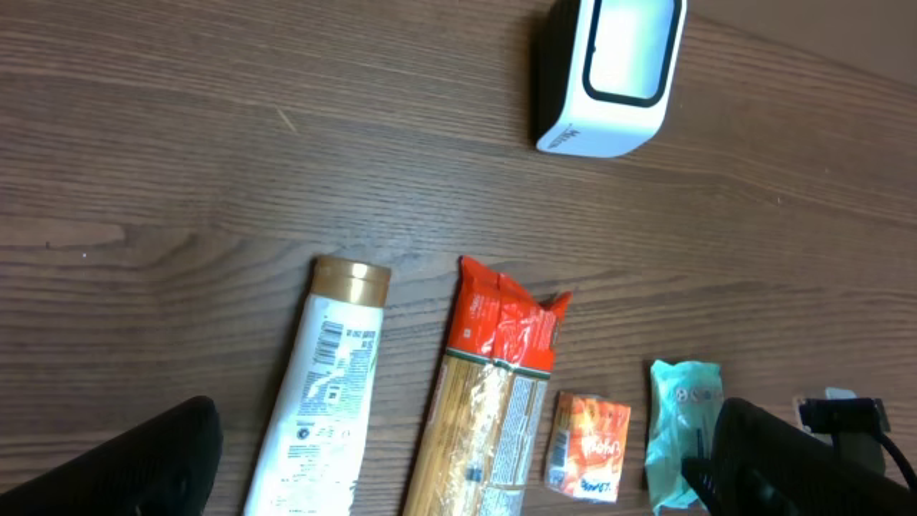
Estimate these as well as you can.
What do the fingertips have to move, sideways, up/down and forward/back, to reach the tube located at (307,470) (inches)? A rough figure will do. Left: 4 inches, down: 7 inches, forward: 5 inches
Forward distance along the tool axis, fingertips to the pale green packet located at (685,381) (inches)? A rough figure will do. Approximately 10 inches
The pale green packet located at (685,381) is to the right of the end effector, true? Yes
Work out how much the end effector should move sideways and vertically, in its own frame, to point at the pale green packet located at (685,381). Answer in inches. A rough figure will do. Right: 8 inches, down: 8 inches
